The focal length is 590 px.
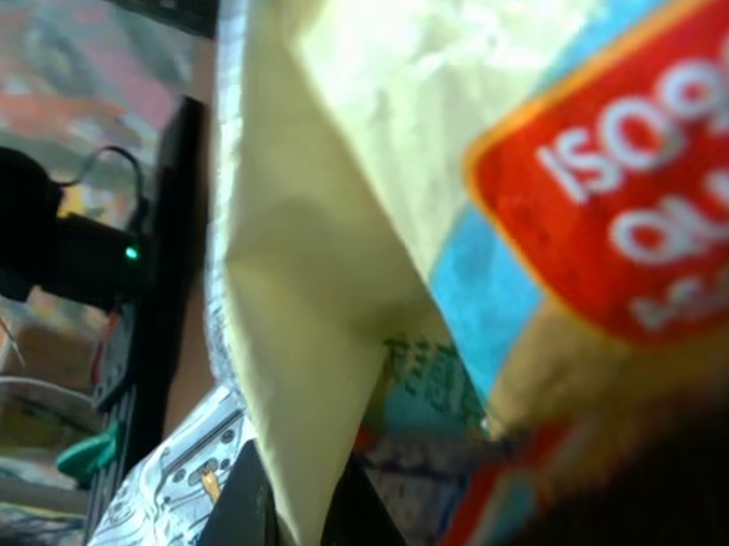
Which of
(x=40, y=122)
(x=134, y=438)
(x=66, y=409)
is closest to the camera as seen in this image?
(x=134, y=438)

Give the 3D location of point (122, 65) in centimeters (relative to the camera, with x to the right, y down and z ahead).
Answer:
(-42.1, -36.1, 97.2)

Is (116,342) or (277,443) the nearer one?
(277,443)

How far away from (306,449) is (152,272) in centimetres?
36.5

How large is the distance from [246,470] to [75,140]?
3.699 feet

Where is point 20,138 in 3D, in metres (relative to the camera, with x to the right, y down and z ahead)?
(-0.641, -0.253, 1.018)

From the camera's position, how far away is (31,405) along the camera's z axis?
1353mm

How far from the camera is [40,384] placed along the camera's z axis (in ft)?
4.398

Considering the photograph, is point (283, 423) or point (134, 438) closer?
point (283, 423)

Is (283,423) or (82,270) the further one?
(82,270)

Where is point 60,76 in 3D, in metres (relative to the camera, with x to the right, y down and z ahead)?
(-0.533, -0.346, 0.966)

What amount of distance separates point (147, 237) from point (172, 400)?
139 millimetres

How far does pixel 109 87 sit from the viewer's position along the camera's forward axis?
98.9cm

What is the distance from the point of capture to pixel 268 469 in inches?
2.97

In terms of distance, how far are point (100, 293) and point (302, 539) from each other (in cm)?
38.2

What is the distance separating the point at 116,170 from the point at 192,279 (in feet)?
2.380

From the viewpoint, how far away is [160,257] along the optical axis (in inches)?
16.70

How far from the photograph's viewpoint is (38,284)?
0.389 meters

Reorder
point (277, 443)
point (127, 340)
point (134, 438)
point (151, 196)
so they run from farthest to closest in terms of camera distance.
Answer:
1. point (151, 196)
2. point (127, 340)
3. point (134, 438)
4. point (277, 443)

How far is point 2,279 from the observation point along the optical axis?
373mm

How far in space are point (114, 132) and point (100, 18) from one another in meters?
0.202

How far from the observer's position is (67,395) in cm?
137.1

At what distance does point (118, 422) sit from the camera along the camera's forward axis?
0.355m
